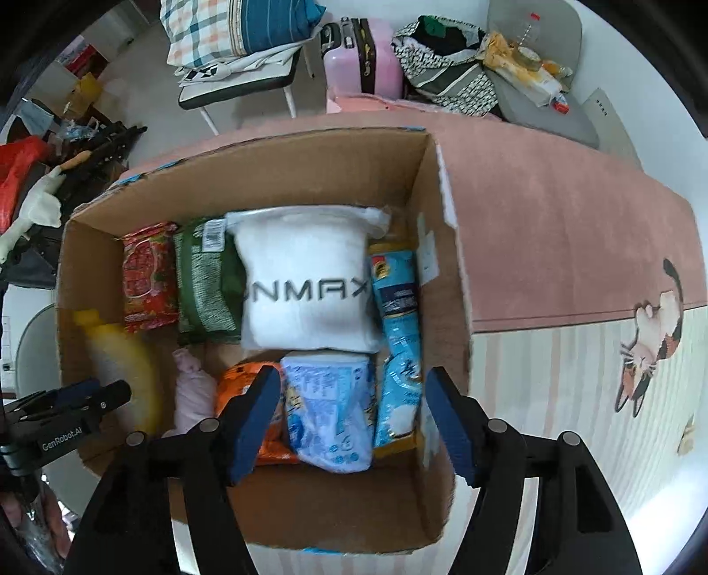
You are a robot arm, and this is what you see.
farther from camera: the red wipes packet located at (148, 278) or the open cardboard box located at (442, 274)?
The red wipes packet is the farther one.
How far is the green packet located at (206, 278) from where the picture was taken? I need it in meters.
Maybe 0.197 m.
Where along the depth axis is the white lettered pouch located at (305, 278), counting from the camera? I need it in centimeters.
17.1 cm or so.
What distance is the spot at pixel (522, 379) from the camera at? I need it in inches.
It's about 8.6 in away.
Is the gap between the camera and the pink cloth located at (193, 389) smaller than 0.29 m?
Yes.
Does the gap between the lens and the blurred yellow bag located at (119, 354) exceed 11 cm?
Yes.
